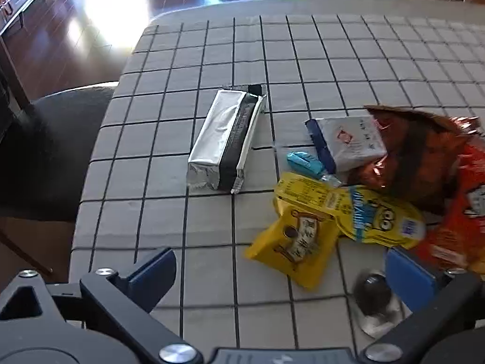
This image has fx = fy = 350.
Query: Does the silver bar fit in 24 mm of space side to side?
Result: no
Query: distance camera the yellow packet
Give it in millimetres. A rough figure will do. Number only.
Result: 234
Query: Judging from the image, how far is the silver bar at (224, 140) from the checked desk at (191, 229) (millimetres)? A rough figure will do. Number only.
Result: 81
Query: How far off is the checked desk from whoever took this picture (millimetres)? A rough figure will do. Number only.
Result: 265
